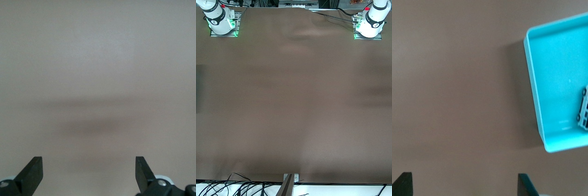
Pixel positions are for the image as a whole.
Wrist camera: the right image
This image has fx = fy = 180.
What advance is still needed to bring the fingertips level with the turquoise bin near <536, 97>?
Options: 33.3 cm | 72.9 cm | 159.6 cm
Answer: 33.3 cm
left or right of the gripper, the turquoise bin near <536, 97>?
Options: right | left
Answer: right
